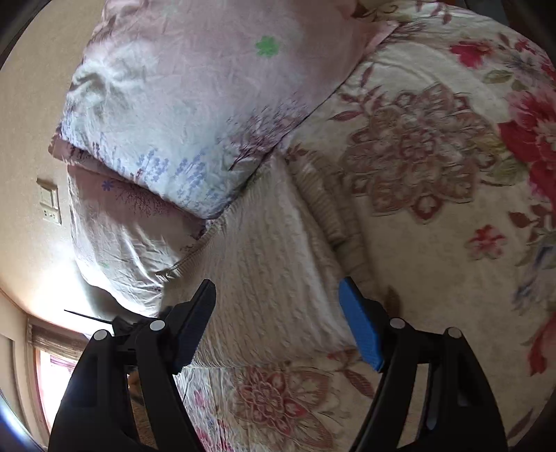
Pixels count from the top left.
### I need to know which of the surface at 129,185 and the surface at 442,301 is farther from the camera.
A) the surface at 129,185 B) the surface at 442,301
A) the surface at 129,185

### Does the camera see the surface at 380,188 at a greater distance than the surface at 184,187?
A) Yes B) No
B) No

### Of the surface at 311,388 and the surface at 211,375, which lies nearer to the camera?
A) the surface at 211,375 B) the surface at 311,388
B) the surface at 311,388

### Is it more than 3 inches from the camera to the surface at 326,388?
A) Yes B) No
A) Yes

### Next, the distance between the surface at 442,301 and the surface at 184,187.
A) 7.5 inches B) 2.4 inches C) 13.1 inches D) 4.3 inches
C) 13.1 inches

### I'd like to know the distance between the surface at 211,375 and the surface at 380,188.
A) 24.2 inches B) 40.1 inches C) 8.9 inches D) 14.7 inches
D) 14.7 inches

